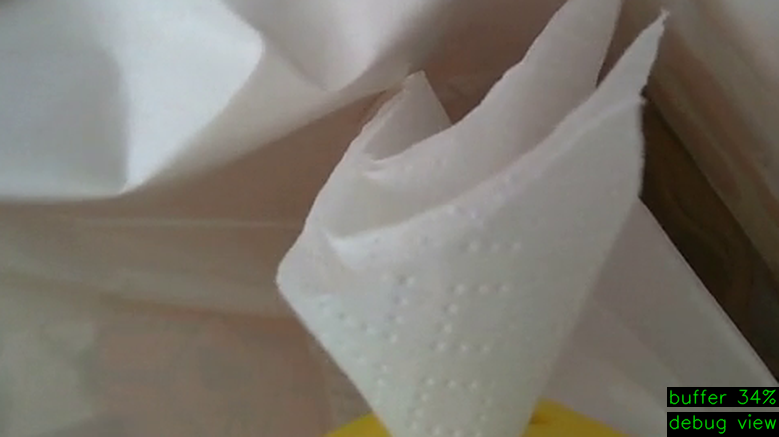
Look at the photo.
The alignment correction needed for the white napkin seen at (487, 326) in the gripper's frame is zero centimetres right and three centimetres up.
